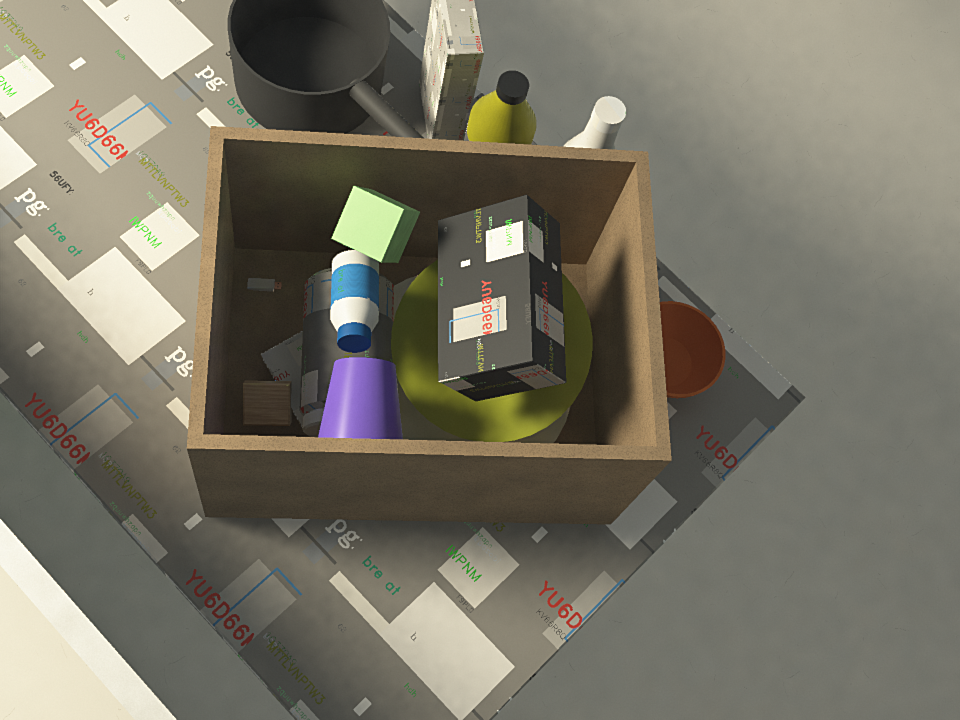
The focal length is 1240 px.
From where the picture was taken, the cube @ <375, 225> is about 4ft away.
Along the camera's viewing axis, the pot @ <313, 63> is 5ft out.
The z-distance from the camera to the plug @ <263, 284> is 4ft.
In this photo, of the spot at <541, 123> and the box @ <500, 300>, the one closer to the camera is the box @ <500, 300>.
